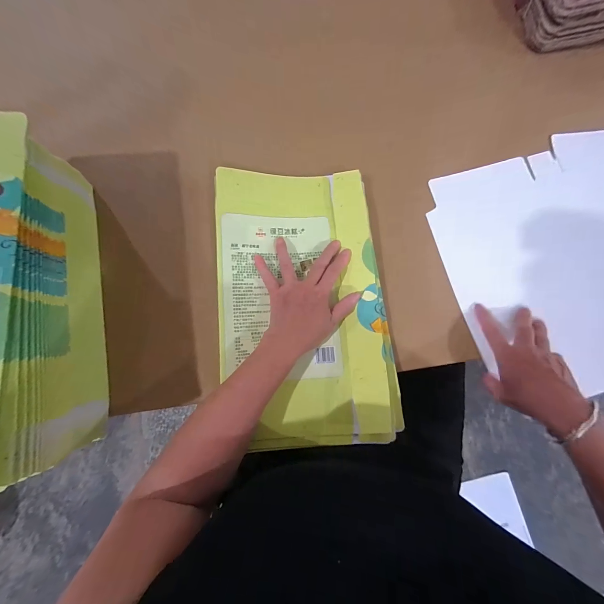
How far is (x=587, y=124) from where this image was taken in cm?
51.8

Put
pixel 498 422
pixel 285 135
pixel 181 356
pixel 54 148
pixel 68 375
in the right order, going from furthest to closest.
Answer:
pixel 498 422, pixel 54 148, pixel 285 135, pixel 181 356, pixel 68 375

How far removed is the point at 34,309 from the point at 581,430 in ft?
1.90

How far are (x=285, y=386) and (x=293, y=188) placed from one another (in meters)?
0.30

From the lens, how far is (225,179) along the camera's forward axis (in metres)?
0.39

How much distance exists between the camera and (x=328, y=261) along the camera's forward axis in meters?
0.39

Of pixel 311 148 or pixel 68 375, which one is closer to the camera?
pixel 68 375

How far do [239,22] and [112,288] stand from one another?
19.58 inches

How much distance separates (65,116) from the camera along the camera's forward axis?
62.0 centimetres

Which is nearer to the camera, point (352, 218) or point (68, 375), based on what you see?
point (68, 375)

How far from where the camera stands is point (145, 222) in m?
0.46

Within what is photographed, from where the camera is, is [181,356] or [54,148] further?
[54,148]

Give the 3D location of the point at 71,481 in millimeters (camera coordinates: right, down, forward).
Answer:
(-868, 676, 1023)

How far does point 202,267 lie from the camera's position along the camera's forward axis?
42.3cm

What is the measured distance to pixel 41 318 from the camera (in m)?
0.29

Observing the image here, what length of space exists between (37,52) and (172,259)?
0.58 m

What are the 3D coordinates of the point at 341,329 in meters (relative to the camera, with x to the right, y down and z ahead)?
(0.057, 0.039, 0.390)

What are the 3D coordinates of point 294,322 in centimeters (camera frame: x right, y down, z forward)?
(-1.0, 2.8, 36.1)

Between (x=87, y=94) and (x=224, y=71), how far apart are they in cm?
47.0

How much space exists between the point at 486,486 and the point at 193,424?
1.23m

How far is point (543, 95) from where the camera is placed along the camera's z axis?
514mm

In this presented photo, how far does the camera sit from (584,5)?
426 millimetres

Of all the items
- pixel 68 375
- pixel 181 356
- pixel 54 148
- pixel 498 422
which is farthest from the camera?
pixel 498 422
